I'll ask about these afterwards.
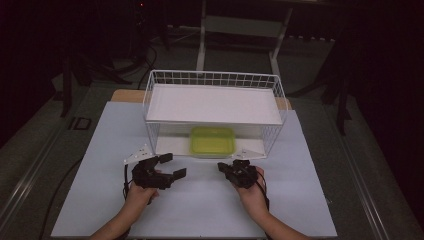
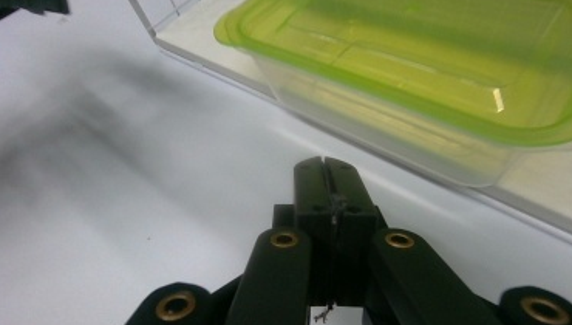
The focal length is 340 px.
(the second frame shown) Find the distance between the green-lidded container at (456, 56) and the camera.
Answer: 0.193 m.
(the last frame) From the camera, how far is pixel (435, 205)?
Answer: 0.158 m.
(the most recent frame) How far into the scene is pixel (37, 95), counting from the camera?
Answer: 0.278 m.
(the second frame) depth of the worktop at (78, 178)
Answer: 0.213 m.
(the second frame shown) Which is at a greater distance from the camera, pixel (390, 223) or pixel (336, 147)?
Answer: Pixel (336, 147).
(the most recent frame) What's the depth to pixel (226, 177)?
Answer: 0.192 m.
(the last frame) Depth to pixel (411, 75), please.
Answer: 0.192 m.
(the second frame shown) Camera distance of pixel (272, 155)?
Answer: 0.195 m.
